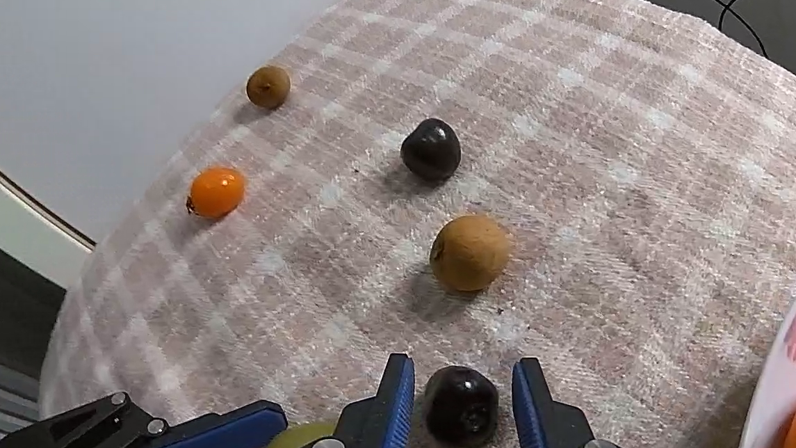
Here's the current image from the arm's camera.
### If fog creeps into the image from the top edge, which of the dark cherry near (461, 400) or the orange cherry tomato near (217, 186) is swallowed first?
the orange cherry tomato

### In 'the dark cherry near (461, 400) is ___ the camera than the orange cherry tomato near (217, 186)', which phrase, closer to or farther from, would make the sentence right?
closer to

### Which of the dark cherry near (461, 400) or the orange cherry tomato near (217, 186) would a wiper moving upward from the image's bottom border reach sooner?
the dark cherry

### If you sort the dark cherry near (461, 400) and the orange cherry tomato near (217, 186) by x ascending, which is at index 0, the orange cherry tomato near (217, 186) or the dark cherry near (461, 400)?
the orange cherry tomato

